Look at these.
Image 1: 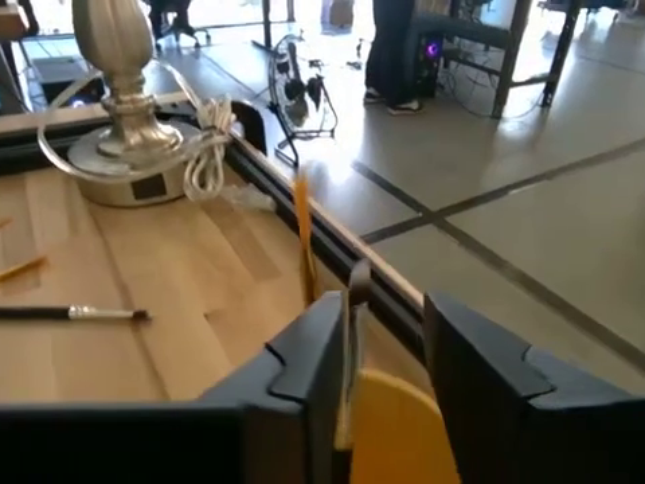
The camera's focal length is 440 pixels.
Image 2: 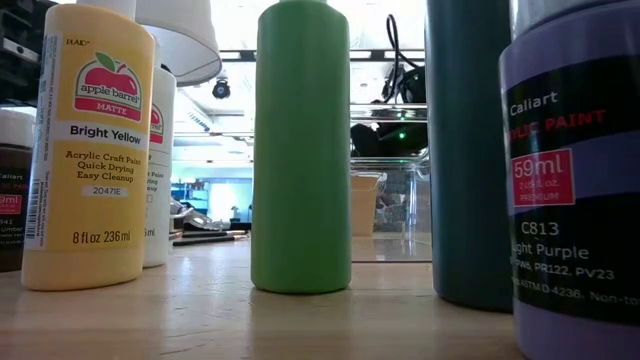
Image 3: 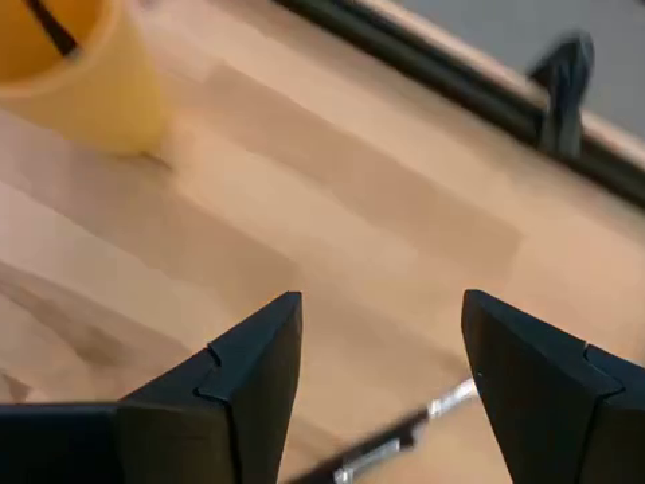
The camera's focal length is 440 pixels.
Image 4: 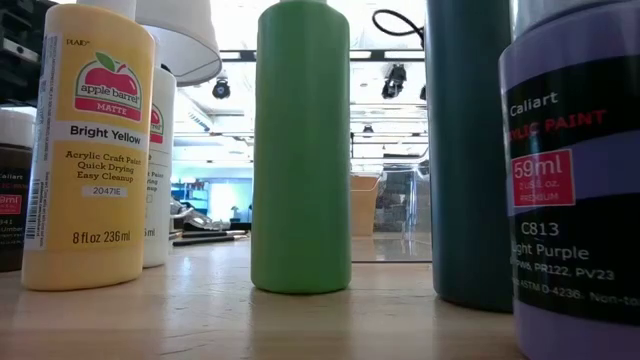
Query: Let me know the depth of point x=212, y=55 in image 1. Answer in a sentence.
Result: It's about 386.7 centimetres away.
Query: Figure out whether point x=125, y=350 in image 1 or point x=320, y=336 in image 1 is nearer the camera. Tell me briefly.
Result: Point x=320, y=336 in image 1, by the look of it.
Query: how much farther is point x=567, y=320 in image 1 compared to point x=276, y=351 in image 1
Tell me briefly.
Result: Roughly 130.7 centimetres.
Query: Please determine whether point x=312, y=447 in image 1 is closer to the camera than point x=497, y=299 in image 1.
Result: Yes.
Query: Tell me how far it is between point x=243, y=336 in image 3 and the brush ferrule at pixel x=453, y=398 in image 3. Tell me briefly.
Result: Approximately 20.9 centimetres.
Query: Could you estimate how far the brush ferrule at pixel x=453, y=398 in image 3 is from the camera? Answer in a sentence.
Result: That's 25.2 centimetres.
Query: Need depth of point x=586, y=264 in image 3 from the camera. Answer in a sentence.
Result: The camera is 26.2 centimetres from point x=586, y=264 in image 3.
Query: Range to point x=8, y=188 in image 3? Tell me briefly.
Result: 26.6 centimetres, roughly.
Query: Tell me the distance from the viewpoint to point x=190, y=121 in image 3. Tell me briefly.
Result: 27.3 centimetres, roughly.
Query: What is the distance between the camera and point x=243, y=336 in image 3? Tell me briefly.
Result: 7.9 centimetres, roughly.
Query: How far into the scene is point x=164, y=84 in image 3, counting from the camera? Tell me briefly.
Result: Roughly 27.6 centimetres from the viewpoint.
